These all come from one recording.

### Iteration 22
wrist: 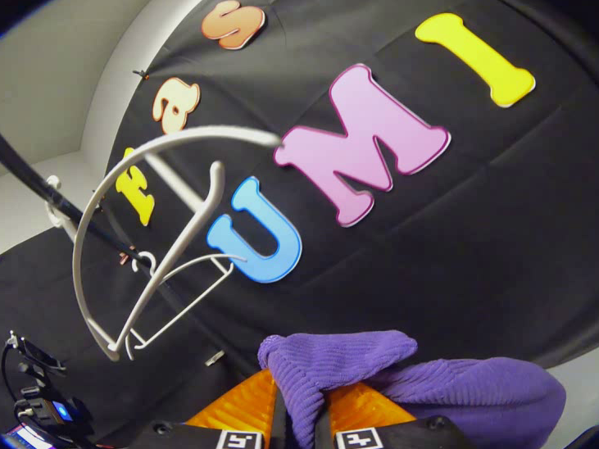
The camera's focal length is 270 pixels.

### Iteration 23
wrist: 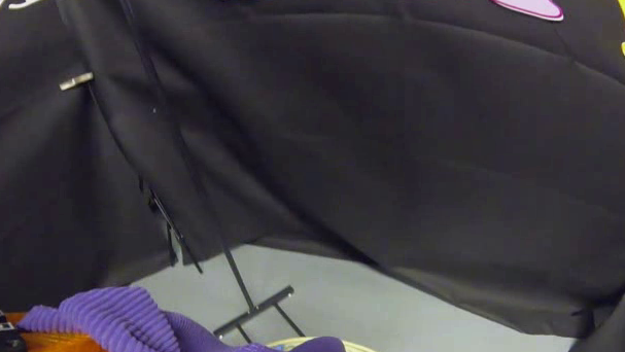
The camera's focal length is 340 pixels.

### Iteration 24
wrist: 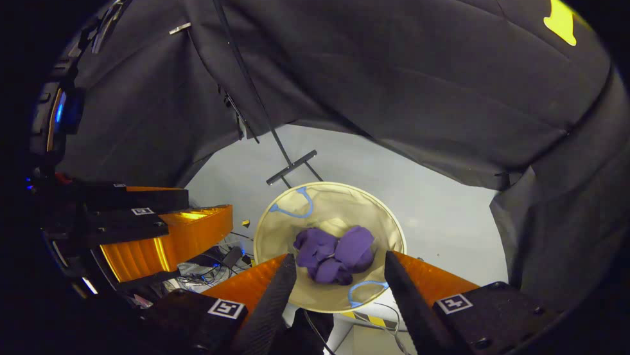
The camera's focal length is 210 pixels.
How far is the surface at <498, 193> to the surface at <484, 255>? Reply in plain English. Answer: The 3D distance between the surface at <498, 193> and the surface at <484, 255> comes to 13.8 in.
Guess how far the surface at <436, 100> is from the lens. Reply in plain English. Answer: The depth at the surface at <436, 100> is 21.4 in.
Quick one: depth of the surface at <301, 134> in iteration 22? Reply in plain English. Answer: The range from the camera to the surface at <301, 134> in iteration 22 is 22.8 in.
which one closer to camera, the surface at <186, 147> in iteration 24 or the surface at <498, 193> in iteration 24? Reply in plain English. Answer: Weighing the surface at <186, 147> in iteration 24 against the surface at <498, 193> in iteration 24 for camera distance, the nearer is the surface at <498, 193> in iteration 24.
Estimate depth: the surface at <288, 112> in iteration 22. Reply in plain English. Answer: The surface at <288, 112> in iteration 22 is at a depth of 22.8 in.
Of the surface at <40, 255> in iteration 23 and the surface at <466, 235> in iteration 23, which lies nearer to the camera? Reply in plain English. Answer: Of the surface at <40, 255> in iteration 23 and the surface at <466, 235> in iteration 23, the lower depth value goes to the surface at <466, 235> in iteration 23.
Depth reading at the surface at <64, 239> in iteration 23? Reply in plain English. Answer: The surface at <64, 239> in iteration 23 sits 35.8 in from the camera.
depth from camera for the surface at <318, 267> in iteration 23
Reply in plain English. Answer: Measured from the camera, the surface at <318, 267> in iteration 23 is 40.9 in away.
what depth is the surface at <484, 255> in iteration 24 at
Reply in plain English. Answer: Along the camera's viewing axis, the surface at <484, 255> in iteration 24 is 24.3 in out.
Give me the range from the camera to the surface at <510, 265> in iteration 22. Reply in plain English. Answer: The image puts the surface at <510, 265> in iteration 22 at a depth of 16.9 in.
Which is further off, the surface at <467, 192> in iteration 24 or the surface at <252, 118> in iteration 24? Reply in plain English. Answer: Comparing how far the surface at <467, 192> in iteration 24 and the surface at <252, 118> in iteration 24 are from the camera, the farther is the surface at <252, 118> in iteration 24.
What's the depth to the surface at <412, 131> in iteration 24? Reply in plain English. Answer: From the look of it, the surface at <412, 131> in iteration 24 is 28.9 in from the camera.
